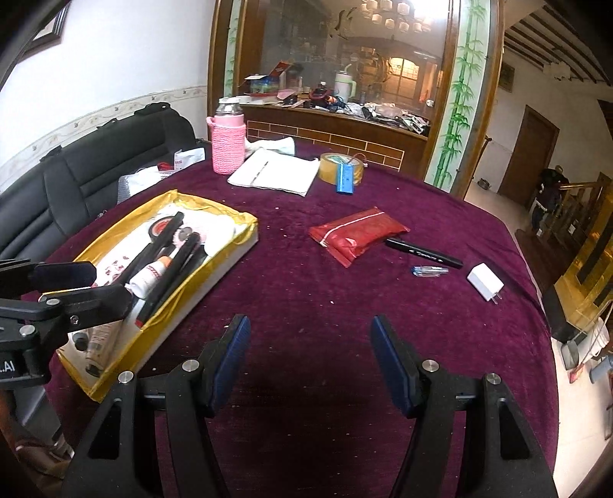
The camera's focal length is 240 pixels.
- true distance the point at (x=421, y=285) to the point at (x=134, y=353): 35.5 centimetres
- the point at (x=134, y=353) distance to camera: 15.3 centimetres
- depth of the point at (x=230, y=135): 44.4 centimetres
